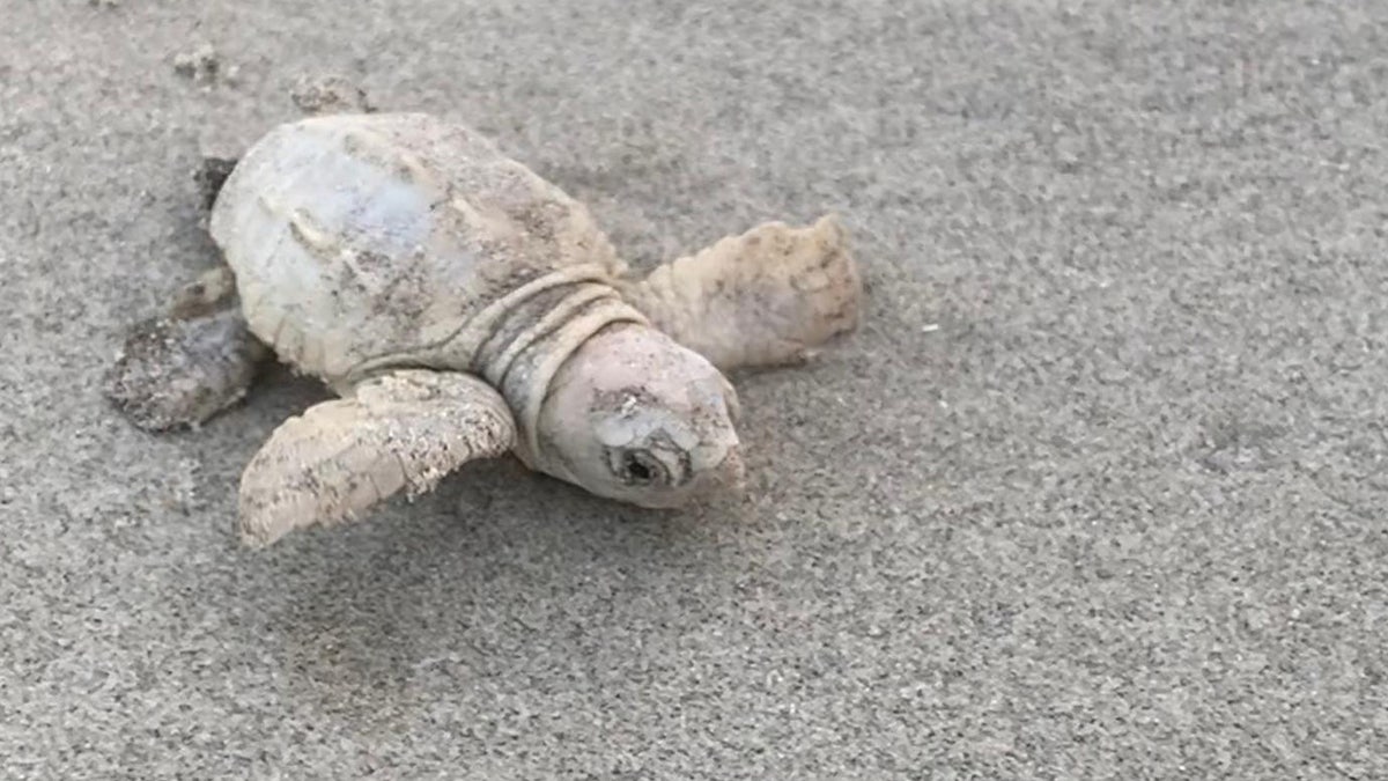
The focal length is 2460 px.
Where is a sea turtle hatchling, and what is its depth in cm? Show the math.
Position in the image: (467, 324)
Edges: (140, 324), (846, 330)
Size in the image = √((846 - 140)² + (330 - 324)²) = 706 px
Physical size ≈ 6.7 cm
Distance = focal length × physical size / size in the image = 2460 × 6.7 / 706 = 23.3 cm
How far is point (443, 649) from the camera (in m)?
0.223
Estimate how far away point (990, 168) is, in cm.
26.8
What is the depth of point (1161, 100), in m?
0.276
